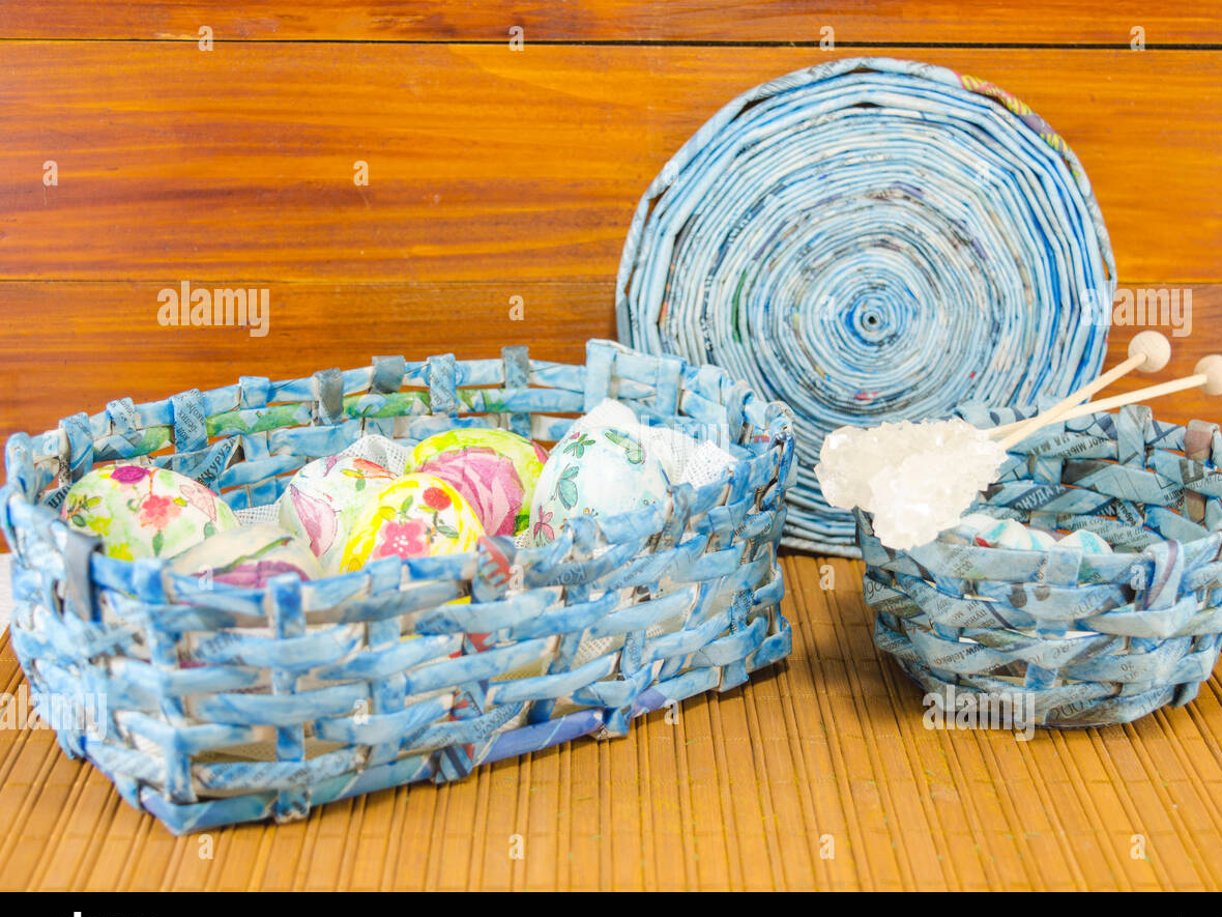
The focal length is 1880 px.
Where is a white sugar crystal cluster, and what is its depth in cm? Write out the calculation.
Location: (909, 476)
Endpoints: (819, 480), (999, 470)
Apparent size = √((999 − 819)² + (480 − 470)²) = 180 px
Physical size ≈ 5.8 cm
Depth = focal length × physical size / apparent size = 1880 × 5.8 / 180 = 60.6 cm
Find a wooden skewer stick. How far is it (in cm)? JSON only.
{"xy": [1202, 377], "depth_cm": 65.6}
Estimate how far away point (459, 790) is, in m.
0.586
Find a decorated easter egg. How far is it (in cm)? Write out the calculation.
Location: (144, 511)
Endpoints: (63, 503), (237, 520)
Apparent size = √((237 − 63)² + (520 − 503)²) = 175 px
Physical size ≈ 5.5 cm
Depth = focal length × physical size / apparent size = 1880 × 5.5 / 175 = 59.1 cm
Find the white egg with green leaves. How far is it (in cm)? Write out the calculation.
Location: (593, 480)
Endpoints: (533, 507), (653, 455)
Apparent size = √((653 − 533)² + (507 − 455)²) = 131 px
Physical size ≈ 4.3 cm
Depth = focal length × physical size / apparent size = 1880 × 4.3 / 131 = 61.7 cm
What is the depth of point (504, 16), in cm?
71.7
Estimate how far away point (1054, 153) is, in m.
0.728
